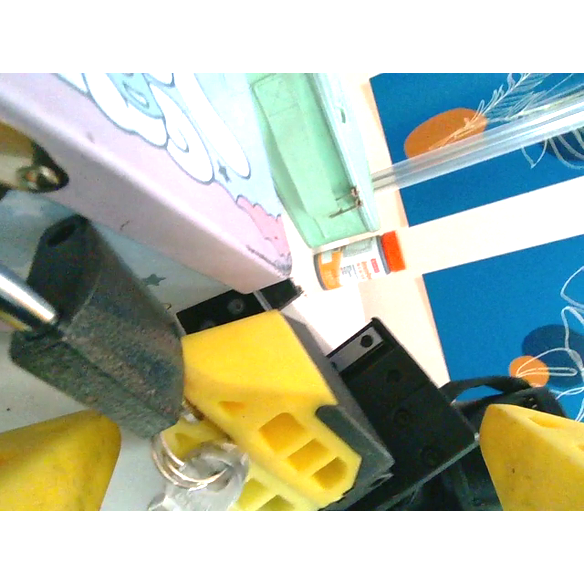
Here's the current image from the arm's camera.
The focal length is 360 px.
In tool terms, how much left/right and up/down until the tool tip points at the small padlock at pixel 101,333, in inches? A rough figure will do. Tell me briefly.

Go 1 inch to the left and 2 inches up.

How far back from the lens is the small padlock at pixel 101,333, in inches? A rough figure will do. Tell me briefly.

About 2 inches from the camera.

